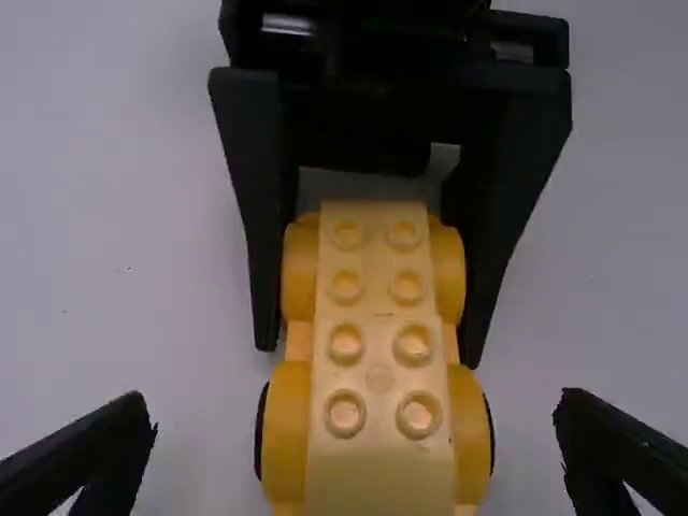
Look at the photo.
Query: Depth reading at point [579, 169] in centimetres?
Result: 19.2
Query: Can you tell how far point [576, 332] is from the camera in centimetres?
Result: 15.1
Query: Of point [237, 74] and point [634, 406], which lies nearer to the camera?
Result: point [237, 74]
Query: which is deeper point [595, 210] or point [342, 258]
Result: point [595, 210]
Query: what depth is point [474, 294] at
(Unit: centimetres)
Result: 12.6
